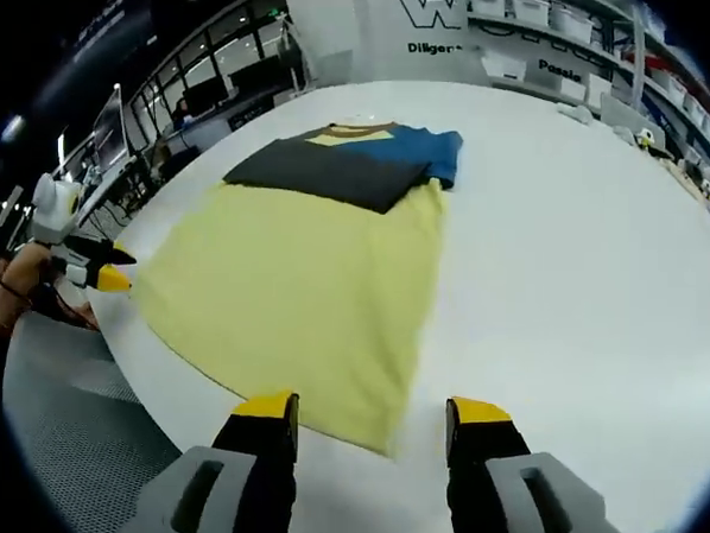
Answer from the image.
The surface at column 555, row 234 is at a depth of 18 cm.
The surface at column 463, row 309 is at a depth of 15 cm.
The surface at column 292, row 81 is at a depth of 198 cm.
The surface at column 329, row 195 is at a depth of 26 cm.
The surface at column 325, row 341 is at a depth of 15 cm.
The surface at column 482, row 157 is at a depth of 28 cm.
